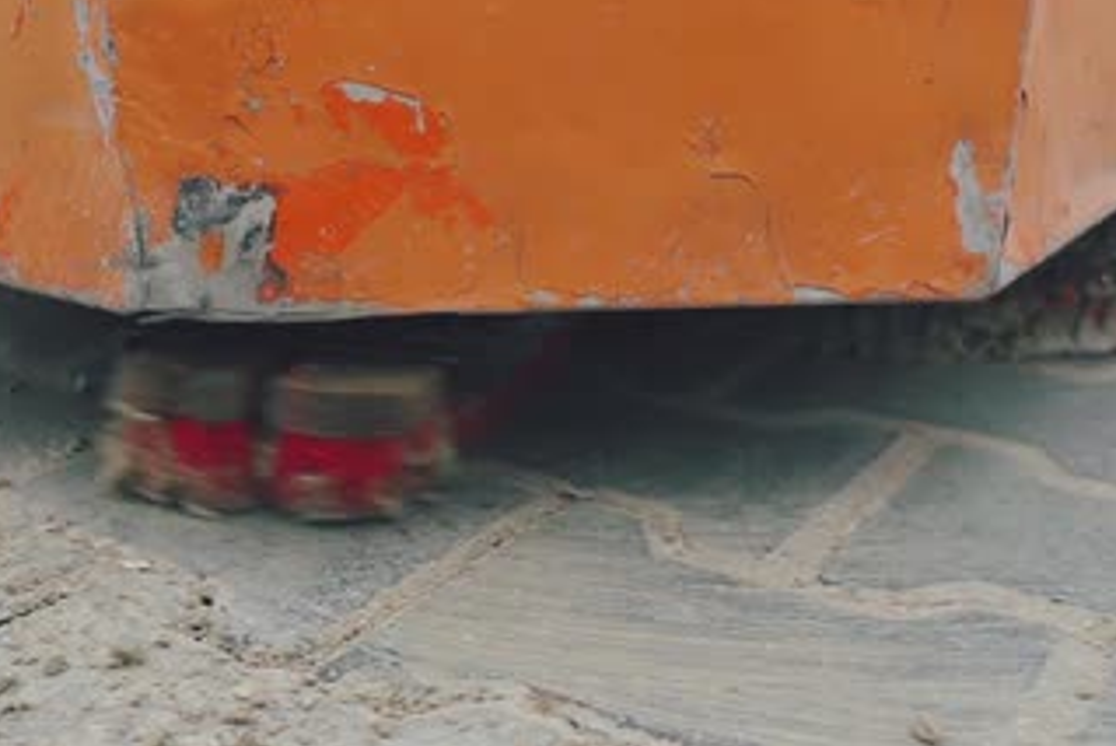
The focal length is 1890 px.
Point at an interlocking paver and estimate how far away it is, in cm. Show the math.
Position in the image: (743, 670)
Edge pixels: (414, 607), (1002, 740)
Span in pixels = √((1002 - 414)² + (740 - 607)²) = 603 px
Physical span ≈ 17.0 cm
Distance = focal length × physical span / span in pixels = 1890 × 17.0 / 603 = 53.3 cm
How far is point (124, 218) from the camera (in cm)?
57.3
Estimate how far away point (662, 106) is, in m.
0.563
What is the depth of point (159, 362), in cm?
61.2
